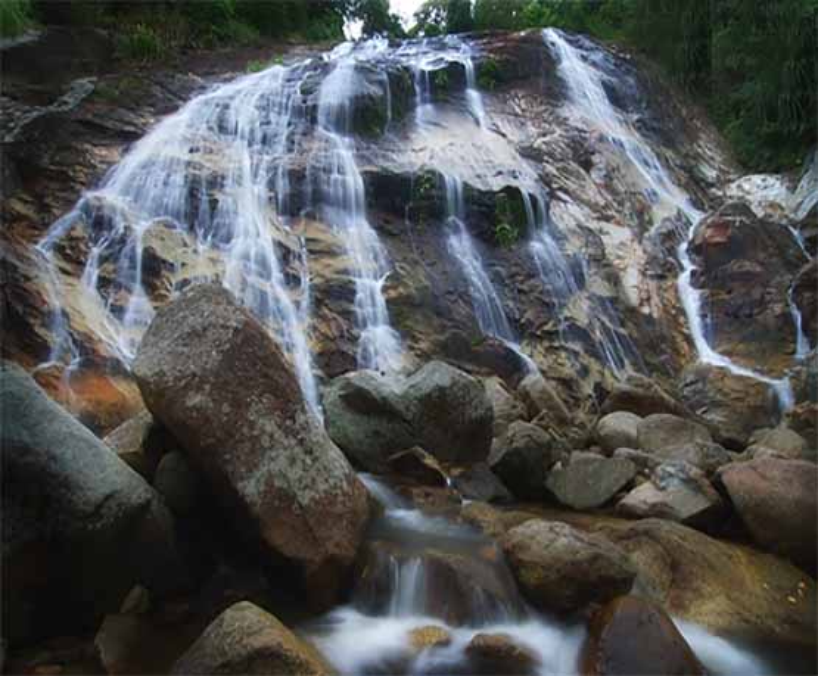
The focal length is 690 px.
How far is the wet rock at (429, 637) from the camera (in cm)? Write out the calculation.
Edges: (407, 641), (449, 632)
Real size: about 24.5 cm
Size in pixels = sqrt((449 - 407)^2 + (641 - 632)^2) = 43 px
Depth = focal length * real size / size in pixels = 690 * 24.5 / 43 = 393.1 cm
